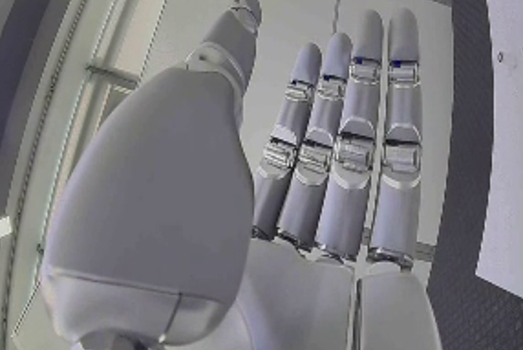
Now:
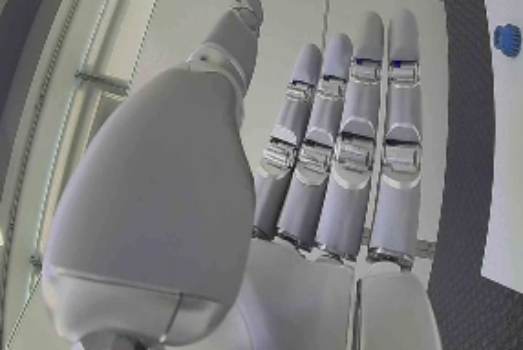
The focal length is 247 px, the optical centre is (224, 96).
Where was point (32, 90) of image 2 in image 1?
[42, 81]
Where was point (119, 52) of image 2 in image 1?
[129, 45]
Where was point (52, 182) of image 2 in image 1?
[60, 172]
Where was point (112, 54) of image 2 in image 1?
[122, 47]
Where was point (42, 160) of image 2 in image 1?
[51, 150]
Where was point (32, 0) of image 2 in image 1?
out of view
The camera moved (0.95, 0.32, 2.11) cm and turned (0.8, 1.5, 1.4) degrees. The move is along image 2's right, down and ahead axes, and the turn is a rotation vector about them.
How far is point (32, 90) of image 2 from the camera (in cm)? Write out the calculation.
Same point in image 1: (42, 81)
Lens distortion: too large to triangulate
Estimated depth ≈ 135.7 cm
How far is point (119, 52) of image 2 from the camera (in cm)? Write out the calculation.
Same point in image 1: (129, 45)
Lens distortion: too large to triangulate
Estimated depth ≈ 181.1 cm
